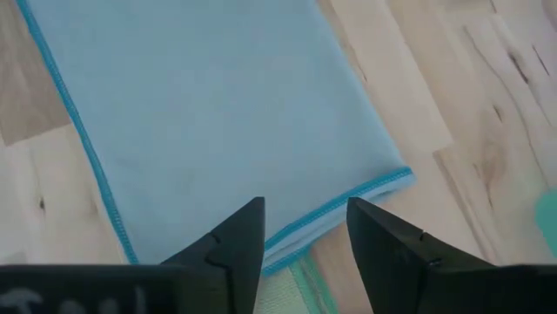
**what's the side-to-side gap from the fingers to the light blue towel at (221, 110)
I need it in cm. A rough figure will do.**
left by 5

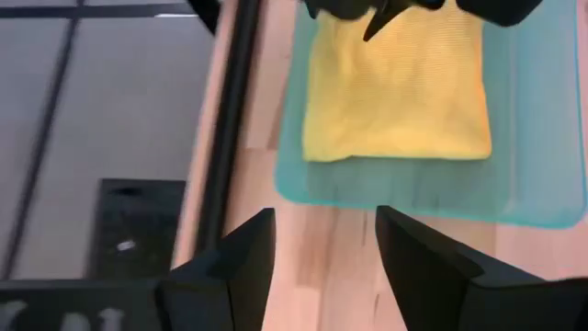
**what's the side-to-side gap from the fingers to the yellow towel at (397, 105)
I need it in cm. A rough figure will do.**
right by 8

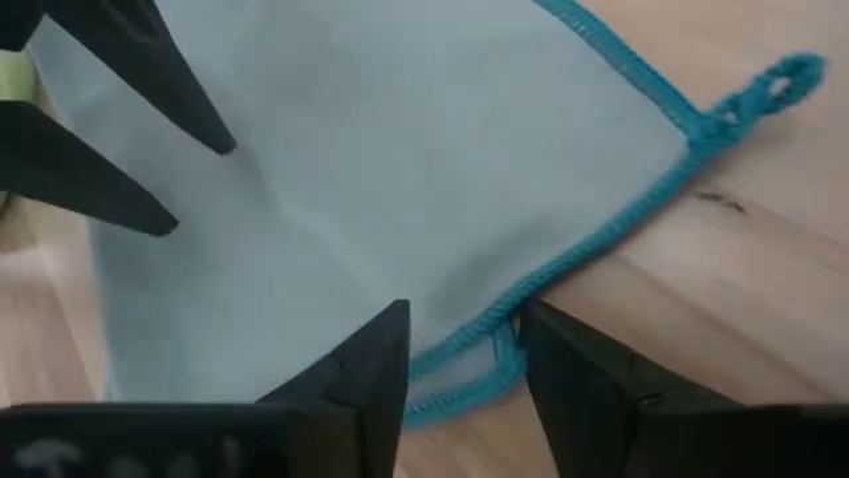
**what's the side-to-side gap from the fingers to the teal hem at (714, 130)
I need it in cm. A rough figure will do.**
right by 5

